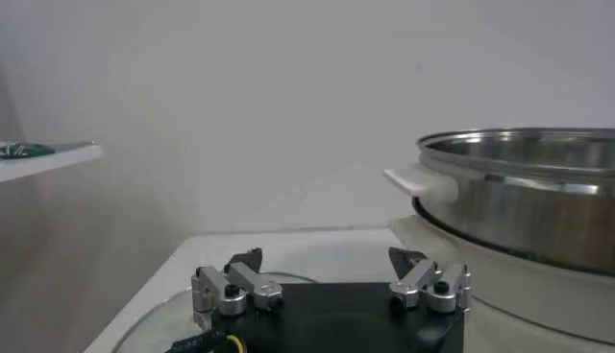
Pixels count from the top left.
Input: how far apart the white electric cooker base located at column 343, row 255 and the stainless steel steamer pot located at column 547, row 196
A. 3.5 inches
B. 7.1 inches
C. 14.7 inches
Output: C
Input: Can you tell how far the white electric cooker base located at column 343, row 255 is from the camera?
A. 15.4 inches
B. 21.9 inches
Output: B
